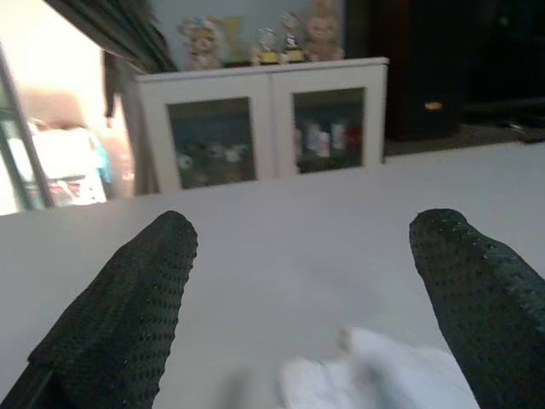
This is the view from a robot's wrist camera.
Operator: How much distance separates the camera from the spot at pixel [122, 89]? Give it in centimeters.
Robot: Roughly 108.7 centimeters.
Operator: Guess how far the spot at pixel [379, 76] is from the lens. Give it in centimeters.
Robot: I'd estimate 94.7 centimeters.
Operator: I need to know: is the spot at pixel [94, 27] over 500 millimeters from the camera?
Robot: Yes.
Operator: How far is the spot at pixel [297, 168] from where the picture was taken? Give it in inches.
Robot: 39.9 inches or so.
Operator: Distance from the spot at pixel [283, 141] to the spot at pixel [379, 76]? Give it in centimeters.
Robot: Best guess: 31.5 centimeters.
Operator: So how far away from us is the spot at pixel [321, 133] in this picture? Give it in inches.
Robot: That's 39.2 inches.
